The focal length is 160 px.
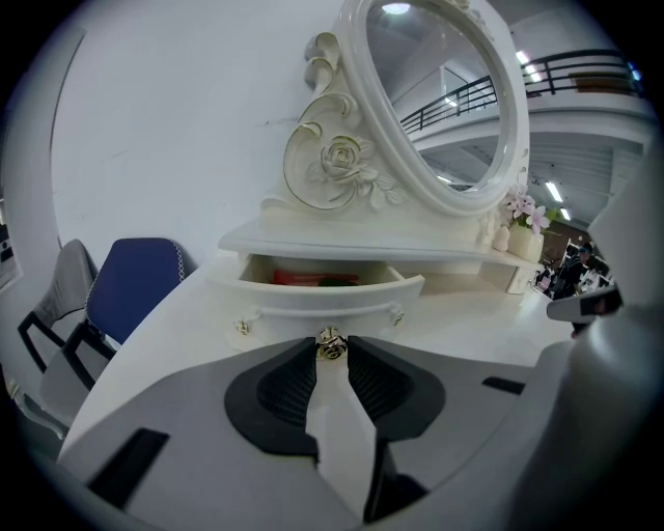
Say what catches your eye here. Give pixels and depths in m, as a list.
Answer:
- little brass knob (332, 344): 0.103 m

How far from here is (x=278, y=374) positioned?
6.2 cm

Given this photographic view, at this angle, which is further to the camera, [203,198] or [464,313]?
[203,198]

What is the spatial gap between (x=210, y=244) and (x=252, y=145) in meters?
0.201

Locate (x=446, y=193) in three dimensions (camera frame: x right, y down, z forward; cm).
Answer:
(21.4, -12.9, 23.7)

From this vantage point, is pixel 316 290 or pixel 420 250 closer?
pixel 316 290

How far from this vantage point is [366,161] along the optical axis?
0.217 m

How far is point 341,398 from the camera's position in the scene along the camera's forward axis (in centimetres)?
10.2

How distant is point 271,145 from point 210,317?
27.0 cm

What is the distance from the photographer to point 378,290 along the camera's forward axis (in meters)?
0.107

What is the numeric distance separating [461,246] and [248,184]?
37.0 centimetres

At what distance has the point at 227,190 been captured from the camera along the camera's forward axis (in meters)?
0.234

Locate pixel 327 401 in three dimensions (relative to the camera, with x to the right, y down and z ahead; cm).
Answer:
(-0.2, 10.9, 9.9)

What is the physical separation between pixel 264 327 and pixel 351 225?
0.203 m

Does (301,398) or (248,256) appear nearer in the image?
(301,398)

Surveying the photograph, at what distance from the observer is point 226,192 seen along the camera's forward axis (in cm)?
23.5

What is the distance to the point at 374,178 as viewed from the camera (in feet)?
0.751

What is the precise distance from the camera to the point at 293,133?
17.9 centimetres
